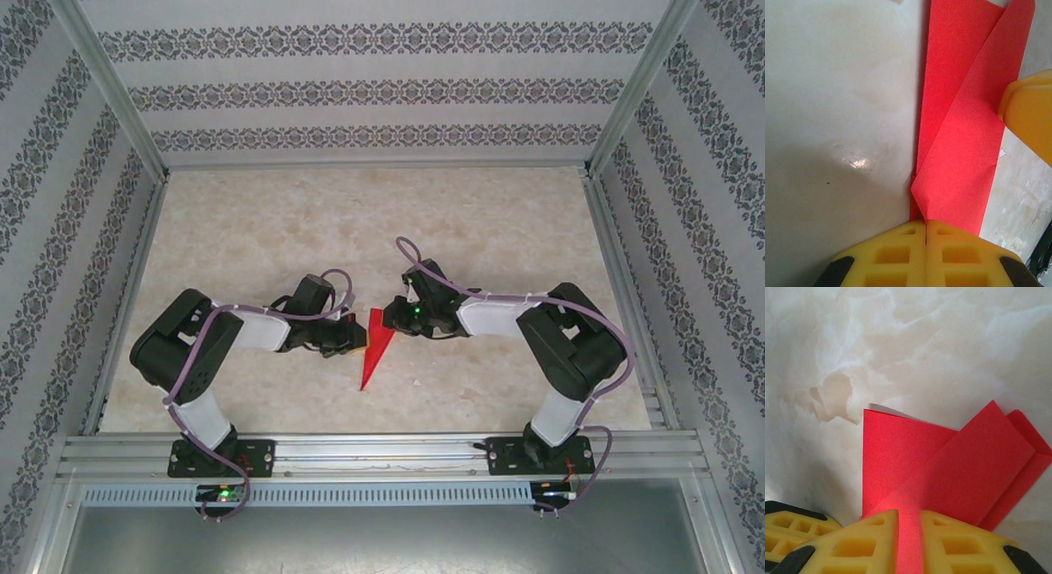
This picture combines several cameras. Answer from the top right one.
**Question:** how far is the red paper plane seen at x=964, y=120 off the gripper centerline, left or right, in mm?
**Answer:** right 15 millimetres

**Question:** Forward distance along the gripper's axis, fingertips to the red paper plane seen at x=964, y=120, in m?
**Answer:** around 0.020 metres

